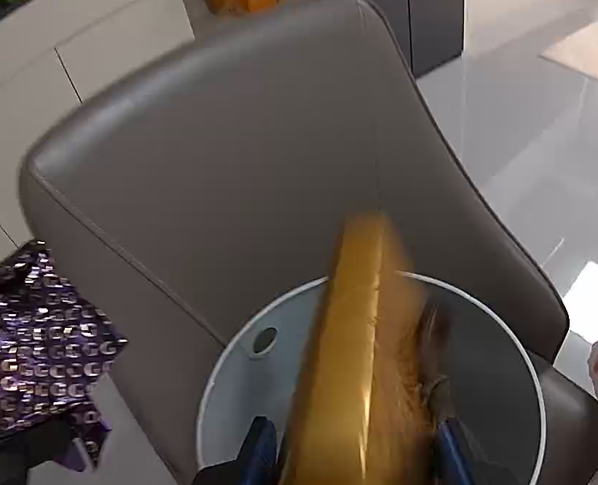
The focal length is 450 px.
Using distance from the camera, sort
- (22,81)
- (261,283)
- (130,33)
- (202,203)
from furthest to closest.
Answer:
1. (130,33)
2. (22,81)
3. (261,283)
4. (202,203)

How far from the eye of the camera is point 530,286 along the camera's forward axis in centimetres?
49.5

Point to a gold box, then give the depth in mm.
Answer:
(357, 374), 107 mm

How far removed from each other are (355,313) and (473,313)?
197 mm

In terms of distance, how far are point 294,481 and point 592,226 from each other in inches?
59.51

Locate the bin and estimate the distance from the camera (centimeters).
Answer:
[240, 374], 32.4 centimeters

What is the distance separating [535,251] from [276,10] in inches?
45.29

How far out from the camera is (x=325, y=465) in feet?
0.287

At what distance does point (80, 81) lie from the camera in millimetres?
1250

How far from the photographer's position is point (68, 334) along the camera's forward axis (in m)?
0.125

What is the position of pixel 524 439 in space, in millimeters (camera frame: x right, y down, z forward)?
(141, 121, 235)

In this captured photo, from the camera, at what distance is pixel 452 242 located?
0.510 m

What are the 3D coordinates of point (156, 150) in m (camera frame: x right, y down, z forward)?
(-0.119, -0.079, 0.355)

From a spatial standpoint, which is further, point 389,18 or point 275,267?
point 389,18

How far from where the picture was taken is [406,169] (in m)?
0.475

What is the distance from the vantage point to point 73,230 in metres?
0.327

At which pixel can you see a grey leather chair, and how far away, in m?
(240, 142), 0.391 m

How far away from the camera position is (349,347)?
117 millimetres

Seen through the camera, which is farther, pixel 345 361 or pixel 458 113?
pixel 458 113

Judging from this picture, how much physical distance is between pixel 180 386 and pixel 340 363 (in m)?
0.331
